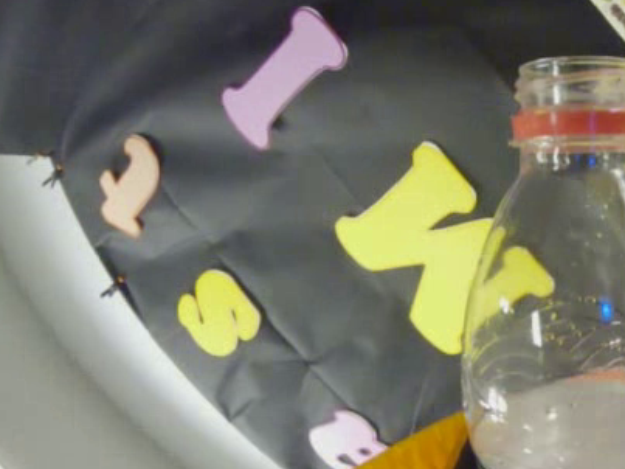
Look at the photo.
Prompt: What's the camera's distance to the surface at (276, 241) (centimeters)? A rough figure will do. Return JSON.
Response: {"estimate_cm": 99}

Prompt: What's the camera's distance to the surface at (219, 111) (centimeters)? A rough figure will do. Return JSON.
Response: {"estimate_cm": 99}

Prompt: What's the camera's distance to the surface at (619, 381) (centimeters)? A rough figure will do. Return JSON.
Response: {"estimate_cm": 8}

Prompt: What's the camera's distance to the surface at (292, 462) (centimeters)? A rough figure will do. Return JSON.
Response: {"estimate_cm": 112}

